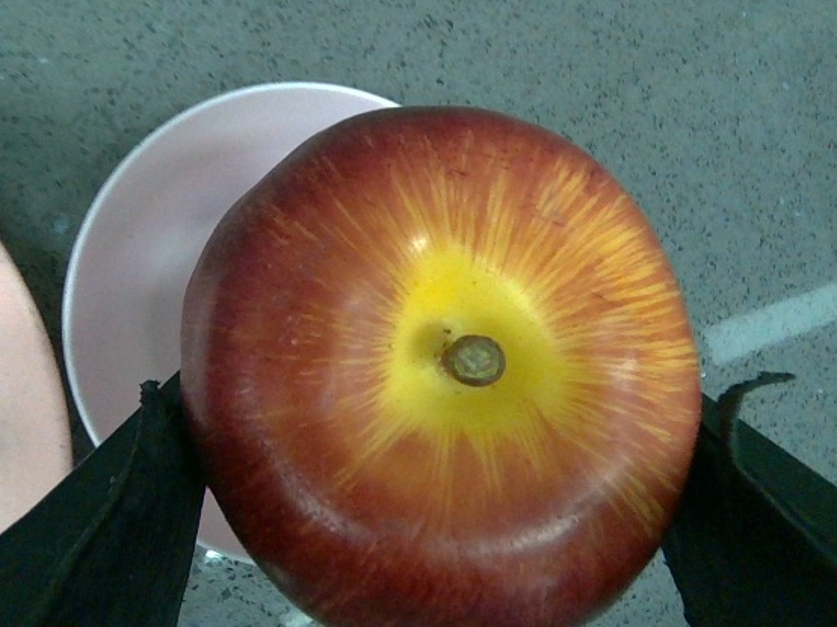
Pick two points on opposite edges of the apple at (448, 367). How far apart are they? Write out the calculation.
Actual size ≈ 6.7 cm
Edge pixels: (183, 367), (697, 367)
Size in the image = 697 − 183 = 514 px
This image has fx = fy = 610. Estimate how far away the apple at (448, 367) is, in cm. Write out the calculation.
Distance = focal length × actual size / size in the image = 610 × 6.7 / 514 = 8.0 cm
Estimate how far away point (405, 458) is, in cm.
7.1
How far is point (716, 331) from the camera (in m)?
0.250
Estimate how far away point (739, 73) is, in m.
0.281
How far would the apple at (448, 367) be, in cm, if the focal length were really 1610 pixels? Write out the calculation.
Distance = focal length × actual size / size in the image = 1610 × 6.7 / 514 = 21.0 cm
